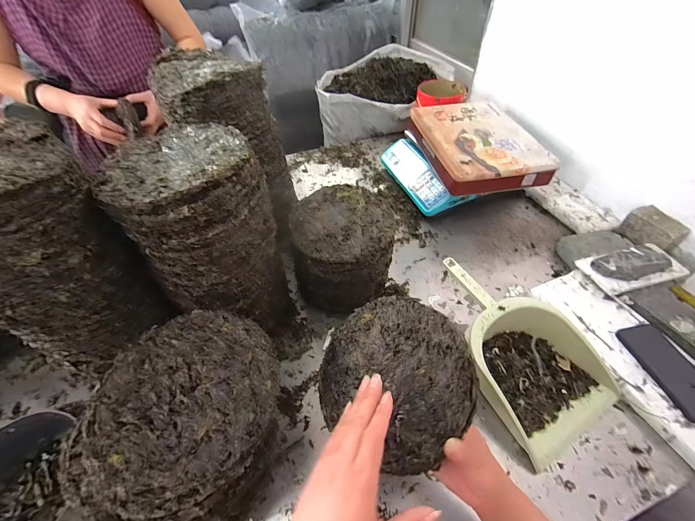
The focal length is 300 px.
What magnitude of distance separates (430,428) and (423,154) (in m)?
0.811

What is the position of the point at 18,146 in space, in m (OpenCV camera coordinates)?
(-0.384, -0.133, 0.356)

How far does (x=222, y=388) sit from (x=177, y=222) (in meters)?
0.207

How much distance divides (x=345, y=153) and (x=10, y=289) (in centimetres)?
99.8

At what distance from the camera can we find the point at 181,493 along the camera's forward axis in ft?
0.961

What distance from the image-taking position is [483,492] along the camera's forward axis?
333 mm

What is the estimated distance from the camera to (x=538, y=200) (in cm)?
92.9

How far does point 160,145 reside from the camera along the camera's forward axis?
1.463ft

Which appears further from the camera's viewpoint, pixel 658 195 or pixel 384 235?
pixel 658 195

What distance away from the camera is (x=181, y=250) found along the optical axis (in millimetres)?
406

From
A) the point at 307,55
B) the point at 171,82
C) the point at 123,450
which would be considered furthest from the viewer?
the point at 307,55

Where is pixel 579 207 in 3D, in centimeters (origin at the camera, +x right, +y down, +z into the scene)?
(66.5, -15.1, 87.4)

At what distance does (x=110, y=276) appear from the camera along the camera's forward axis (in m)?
0.434

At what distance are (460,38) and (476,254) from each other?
124.6cm

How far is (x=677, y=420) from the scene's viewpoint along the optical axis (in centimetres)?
49.4

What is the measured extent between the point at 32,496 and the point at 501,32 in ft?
5.366

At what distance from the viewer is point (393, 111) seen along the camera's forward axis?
1.182 metres

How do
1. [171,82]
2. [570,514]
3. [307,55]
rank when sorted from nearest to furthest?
[570,514]
[171,82]
[307,55]

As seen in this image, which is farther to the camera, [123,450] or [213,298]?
[213,298]

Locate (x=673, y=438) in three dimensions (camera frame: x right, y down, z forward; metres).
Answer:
(0.520, 0.285, 0.486)

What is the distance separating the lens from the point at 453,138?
0.869 meters

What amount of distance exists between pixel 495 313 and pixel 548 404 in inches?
6.92

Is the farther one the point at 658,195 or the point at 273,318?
the point at 658,195
